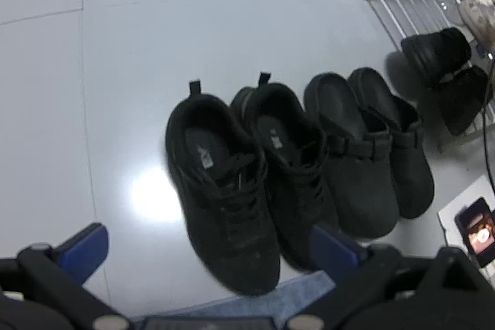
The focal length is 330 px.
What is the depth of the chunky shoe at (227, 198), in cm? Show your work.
Actual size ≈ 29.8 cm
Opposite edges: (193, 81), (255, 295)
Size in the image = √((255 − 193)² + (295 − 81)²) = 223 px
Distance from the camera = focal length × actual size / size in the image = 330 × 29.8 / 223 = 44.1 cm
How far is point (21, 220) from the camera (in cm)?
42.3
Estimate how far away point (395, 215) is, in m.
0.472
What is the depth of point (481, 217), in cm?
52.5
